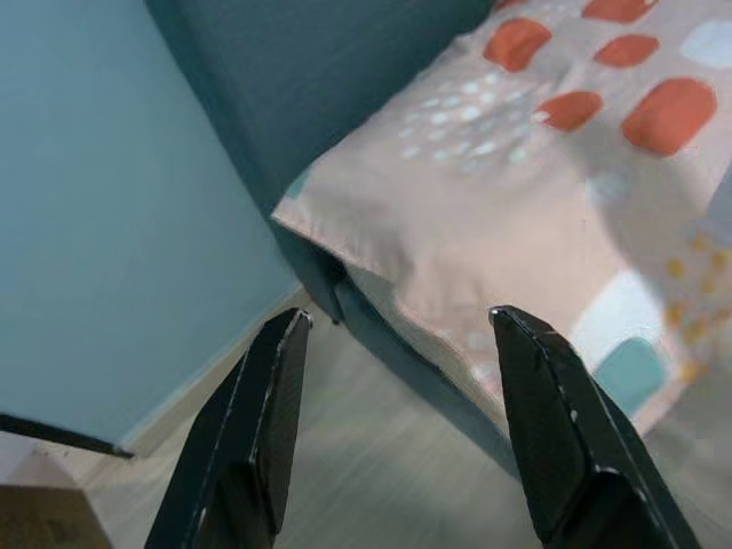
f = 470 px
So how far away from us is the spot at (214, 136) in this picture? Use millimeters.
538 mm
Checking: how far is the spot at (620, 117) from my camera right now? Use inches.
13.4 in
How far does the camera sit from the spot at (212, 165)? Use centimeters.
56.2 cm
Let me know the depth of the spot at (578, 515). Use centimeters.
7.2 cm
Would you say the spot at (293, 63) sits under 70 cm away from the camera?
Yep
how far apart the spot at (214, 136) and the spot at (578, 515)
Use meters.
0.546 m
